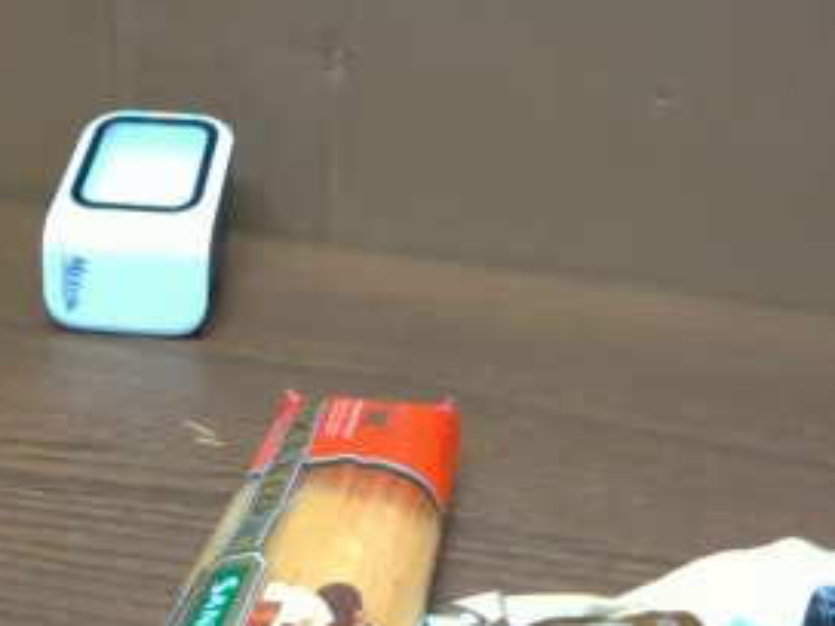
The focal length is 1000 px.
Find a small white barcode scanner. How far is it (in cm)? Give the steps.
Location: (139, 216)
Opposite edges: (48, 215), (225, 228)
Apparent size = √((225 − 48)² + (228 − 215)²) = 177 px
Physical size ≈ 9.5 cm
Depth = focal length × physical size / apparent size = 1000 × 9.5 / 177 = 53.7 cm
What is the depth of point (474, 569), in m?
0.380
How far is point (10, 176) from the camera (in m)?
0.724
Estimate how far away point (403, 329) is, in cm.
55.6
